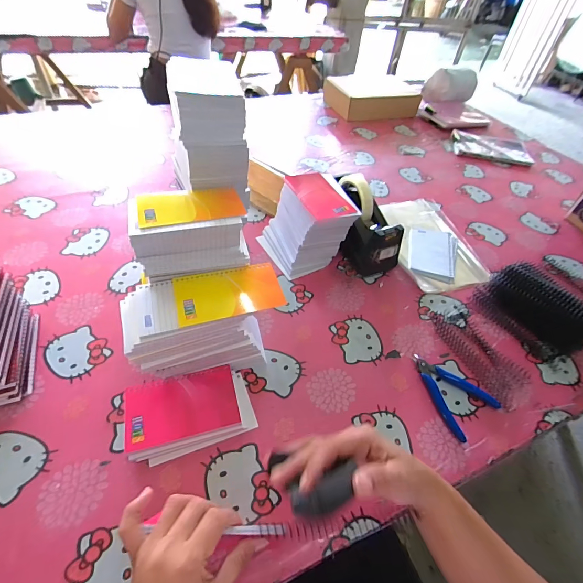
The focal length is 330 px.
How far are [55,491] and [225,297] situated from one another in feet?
0.912

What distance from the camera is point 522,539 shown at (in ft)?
3.620

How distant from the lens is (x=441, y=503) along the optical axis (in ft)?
0.986

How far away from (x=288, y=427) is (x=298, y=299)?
8.41 inches

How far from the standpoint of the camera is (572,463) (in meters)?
1.222

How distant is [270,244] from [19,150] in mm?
728

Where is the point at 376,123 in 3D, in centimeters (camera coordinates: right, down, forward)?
(27.4, -54.4, 107.8)

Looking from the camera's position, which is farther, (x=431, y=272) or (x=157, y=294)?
(x=431, y=272)

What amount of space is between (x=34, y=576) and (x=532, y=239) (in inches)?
37.61

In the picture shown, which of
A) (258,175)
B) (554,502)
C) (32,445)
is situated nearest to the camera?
(32,445)

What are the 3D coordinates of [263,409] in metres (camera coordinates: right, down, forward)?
(-0.037, 0.155, 0.438)

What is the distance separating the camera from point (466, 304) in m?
0.587

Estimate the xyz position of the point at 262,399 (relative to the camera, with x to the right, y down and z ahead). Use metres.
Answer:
(-0.039, 0.145, 0.447)

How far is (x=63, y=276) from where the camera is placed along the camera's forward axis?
56.0cm

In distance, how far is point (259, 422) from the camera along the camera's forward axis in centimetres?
42.6

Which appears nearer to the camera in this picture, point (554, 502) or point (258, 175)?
point (258, 175)

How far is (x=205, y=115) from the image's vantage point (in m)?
0.404

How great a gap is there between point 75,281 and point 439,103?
1299mm

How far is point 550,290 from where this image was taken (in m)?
0.555

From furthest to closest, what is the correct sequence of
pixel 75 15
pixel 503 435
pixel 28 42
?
pixel 75 15 > pixel 28 42 > pixel 503 435

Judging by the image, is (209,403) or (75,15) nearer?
(209,403)

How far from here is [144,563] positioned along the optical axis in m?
0.253

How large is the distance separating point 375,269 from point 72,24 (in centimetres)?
237.3
